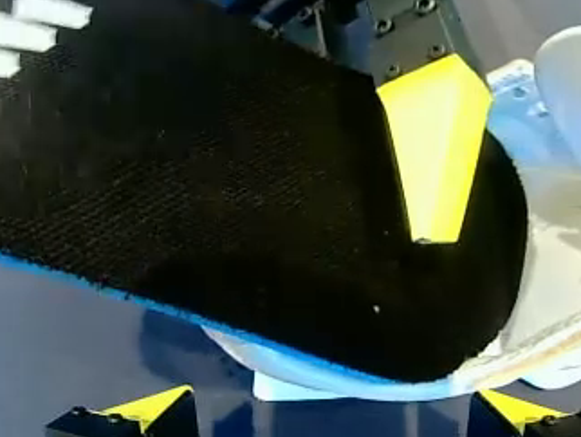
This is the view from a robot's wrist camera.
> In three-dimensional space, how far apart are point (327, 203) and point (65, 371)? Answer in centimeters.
about 22.1 centimeters
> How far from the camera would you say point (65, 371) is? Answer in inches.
about 7.8 inches
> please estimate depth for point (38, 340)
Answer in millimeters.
about 209 millimeters
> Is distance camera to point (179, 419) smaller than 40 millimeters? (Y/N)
N
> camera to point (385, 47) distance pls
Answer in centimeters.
about 8.4 centimeters
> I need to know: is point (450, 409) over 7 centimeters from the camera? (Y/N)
Y
